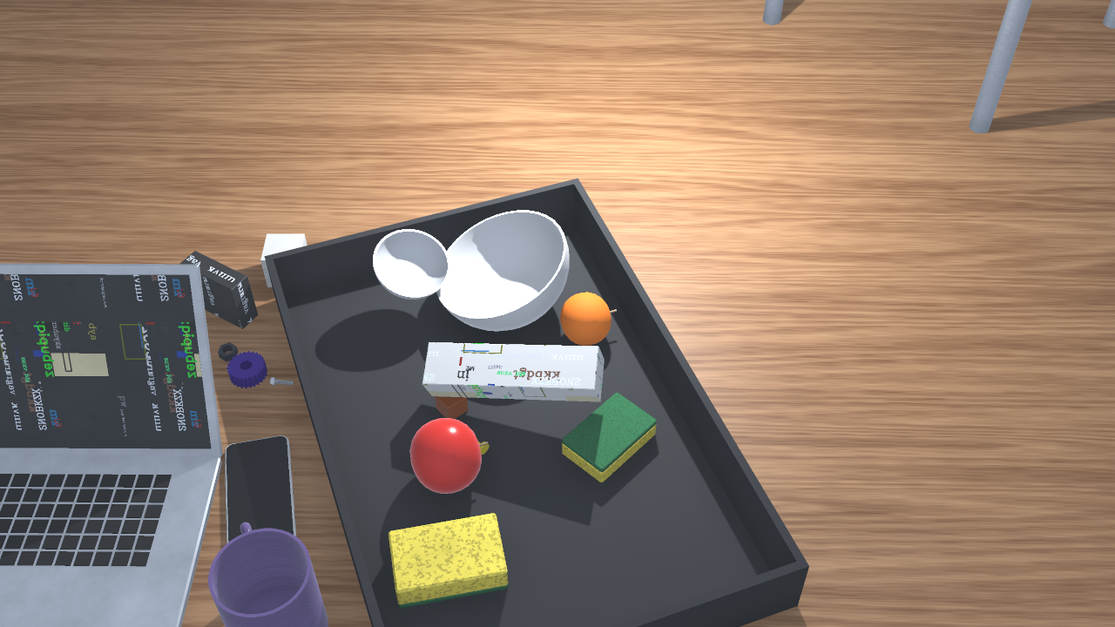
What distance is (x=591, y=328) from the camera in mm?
1350

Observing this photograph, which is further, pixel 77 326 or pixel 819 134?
pixel 819 134

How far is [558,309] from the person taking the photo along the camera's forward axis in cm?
143.3

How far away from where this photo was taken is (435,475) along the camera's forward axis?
3.937 ft

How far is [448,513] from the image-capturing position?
1.23m

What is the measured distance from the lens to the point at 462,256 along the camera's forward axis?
1439mm

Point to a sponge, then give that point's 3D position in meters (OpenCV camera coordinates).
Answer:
(609, 437), at (0.056, 0.134, 1.267)

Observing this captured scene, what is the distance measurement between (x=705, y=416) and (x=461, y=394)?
268 mm

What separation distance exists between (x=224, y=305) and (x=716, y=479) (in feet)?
2.02

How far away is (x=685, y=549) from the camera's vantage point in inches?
47.33

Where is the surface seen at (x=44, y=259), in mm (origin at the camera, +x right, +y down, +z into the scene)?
(-655, -70, 1499)

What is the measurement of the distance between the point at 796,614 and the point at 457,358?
44.1cm

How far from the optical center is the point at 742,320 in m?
1.42

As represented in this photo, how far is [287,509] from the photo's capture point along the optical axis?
1.23 m

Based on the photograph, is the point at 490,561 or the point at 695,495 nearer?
the point at 490,561

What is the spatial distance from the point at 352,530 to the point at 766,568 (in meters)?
0.41

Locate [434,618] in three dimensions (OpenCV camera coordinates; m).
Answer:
(-0.121, 0.299, 1.149)

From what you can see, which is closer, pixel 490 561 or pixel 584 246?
pixel 490 561
